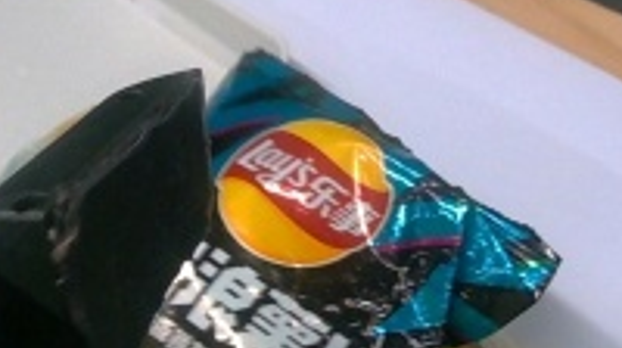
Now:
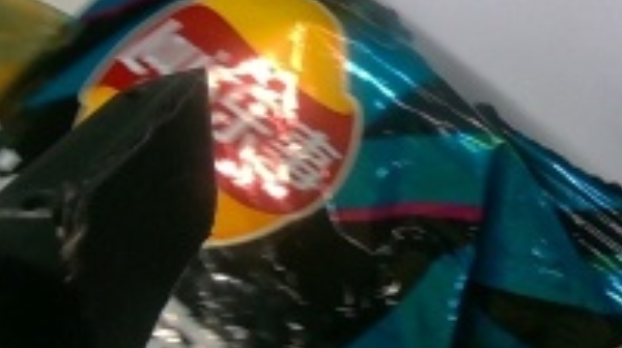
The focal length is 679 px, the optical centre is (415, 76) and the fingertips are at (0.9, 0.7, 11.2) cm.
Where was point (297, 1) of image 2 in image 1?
[348, 130]
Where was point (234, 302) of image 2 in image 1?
[320, 297]
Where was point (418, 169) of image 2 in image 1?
[424, 220]
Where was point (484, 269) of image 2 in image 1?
[461, 273]
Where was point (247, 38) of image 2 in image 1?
[322, 150]
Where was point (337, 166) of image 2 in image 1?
[377, 221]
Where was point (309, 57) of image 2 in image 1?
[360, 161]
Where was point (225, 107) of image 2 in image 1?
[312, 189]
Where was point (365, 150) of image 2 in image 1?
[394, 212]
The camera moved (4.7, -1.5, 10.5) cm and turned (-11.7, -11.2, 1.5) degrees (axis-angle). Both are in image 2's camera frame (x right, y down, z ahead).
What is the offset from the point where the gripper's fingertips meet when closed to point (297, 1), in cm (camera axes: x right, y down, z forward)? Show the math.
In image 1: (348, 130)
Lens distortion: small
With the camera's turn undone = (348, 130) rotated by (11.7, 11.2, -1.5) degrees = (481, -10)
Parallax in x = 481 - 297 = 184 px
Pixels from centre = 481 - 415 = 66 px
Depth = (focal length × move right - pixels from centre × move ahead) / parallax = (679 × 4.7 - 66 × 10.5) / 184 = (3191.3 - 693) / 184 = 2498.3 / 184 = 13.6 cm
Right of the camera = (x - centre x) × depth / focal length = (297 - 415) × 13.6 / 679 = -2.4 cm
Down from the camera = (y - centre y) × depth / focal length = (1 - 76) × 13.6 / 679 = -1.5 cm
From the fingertips = (right, down, depth) - fingertips = (-2.4, -1.5, 13.6) - (0.9, 0.7, 11.2) = (-3.3, -2.2, 2.4) cm
Between the fingers? no
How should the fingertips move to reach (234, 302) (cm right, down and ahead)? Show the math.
In image 1: (320, 297)
Lens distortion: small
With the camera's turn undone = (320, 297) rotated by (11.7, 11.2, -1.5) degrees = (459, 150)
Parallax in x = 459 - 234 = 225 px
Pixels from centre = 459 - 415 = 44 px
Depth = (focal length × move right - pixels from centre × move ahead) / parallax = (679 × 4.7 - 44 × 10.5) / 225 = (3191.3 - 462) / 225 = 2729.3 / 225 = 12.1 cm
Right of the camera = (x - centre x) × depth / focal length = (234 - 415) × 12.1 / 679 = -3.2 cm
Down from the camera = (y - centre y) × depth / focal length = (302 - 76) × 12.1 / 679 = 4.0 cm
From the fingertips = (right, down, depth) - fingertips = (-3.2, 4.0, 12.1) - (0.9, 0.7, 11.2) = (-4.1, 3.3, 0.9) cm
Between the fingers? no
